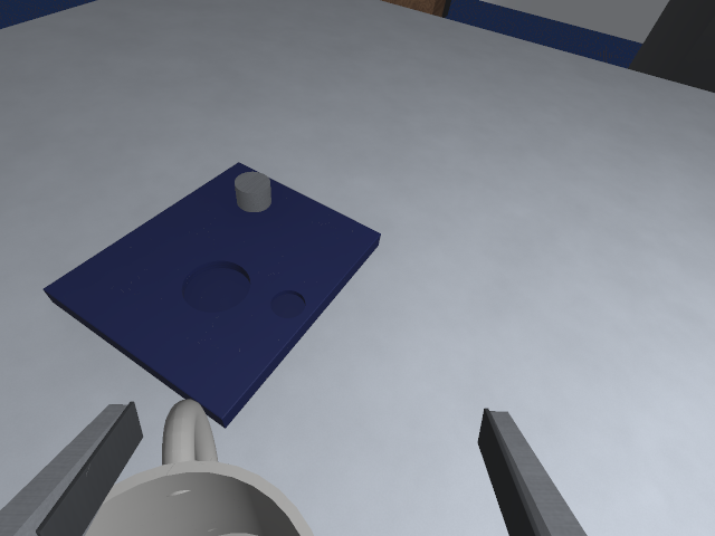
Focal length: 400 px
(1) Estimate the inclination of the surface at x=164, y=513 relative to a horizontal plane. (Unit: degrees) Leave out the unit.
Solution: 90
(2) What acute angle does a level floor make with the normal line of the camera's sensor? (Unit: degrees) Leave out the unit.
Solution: 49
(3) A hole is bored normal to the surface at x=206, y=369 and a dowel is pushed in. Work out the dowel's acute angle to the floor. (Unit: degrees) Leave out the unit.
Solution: 90
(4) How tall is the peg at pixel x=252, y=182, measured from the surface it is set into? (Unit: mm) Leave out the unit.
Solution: 19
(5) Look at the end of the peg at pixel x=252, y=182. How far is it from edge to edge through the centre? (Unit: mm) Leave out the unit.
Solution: 28
